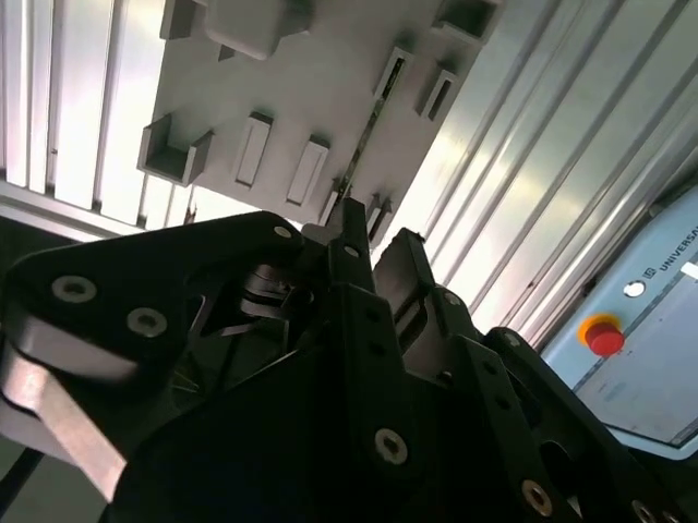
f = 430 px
what depth is the red button at (603, 336) at
A rough figure will do. -> 37 cm.
Determine whether the ram at (365, 131) is positioned farther from the camera than point (106, 316). -> Yes
Which of point (495, 104) or point (527, 366) is the shorter distance from the camera? -> Point (527, 366) sits closer.
Ranking point (605, 330) and the plate at (326, 87) by distance from the camera, which comes out farther? -> That's point (605, 330).
Is the distance from the camera to point (36, 33) smaller than the distance from the camera to point (299, 489)? -> No
